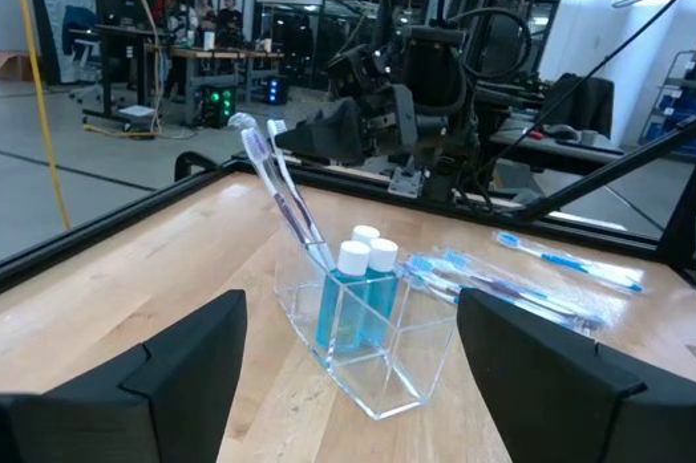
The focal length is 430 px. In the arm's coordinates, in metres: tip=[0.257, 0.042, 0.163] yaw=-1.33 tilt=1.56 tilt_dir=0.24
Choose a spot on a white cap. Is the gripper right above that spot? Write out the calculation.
White cap: pixel (352, 264)
Going straight down, the gripper lands: below the image
Offset right in the image ≈ 0.031 m
Offset up in the image ≈ 0.200 m
Image right, in the arm's axes = (cos(yaw), sin(yaw)) = (cos(-1.33), sin(-1.33)) = (0.238, -0.971)
Image up, in the arm's axes = (-sin(yaw), cos(yaw)) = (0.971, 0.238)
Move = offset right × image right + offset up × image up = 0.031 × (0.238, -0.971) + 0.200 × (0.971, 0.238) = (0.202, 0.017) m
Goal = tip + move = (0.257, 0.042) + (0.202, 0.017) = (0.459, 0.059) m
Distance to move = √(0.202² + 0.017²) = 0.203 m
Lined up (within 0.02 m)? 0.203 ≥ 0.02, so no
